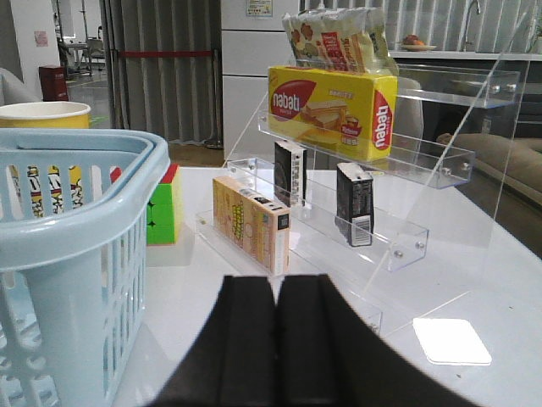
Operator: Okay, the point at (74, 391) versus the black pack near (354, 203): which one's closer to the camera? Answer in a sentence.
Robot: I'd say the point at (74, 391).
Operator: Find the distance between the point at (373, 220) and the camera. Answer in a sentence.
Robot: I'd say 421 millimetres.
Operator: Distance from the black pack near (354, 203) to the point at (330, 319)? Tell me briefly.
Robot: ~324 millimetres
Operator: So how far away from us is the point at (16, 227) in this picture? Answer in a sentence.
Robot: It's about 199 millimetres away.
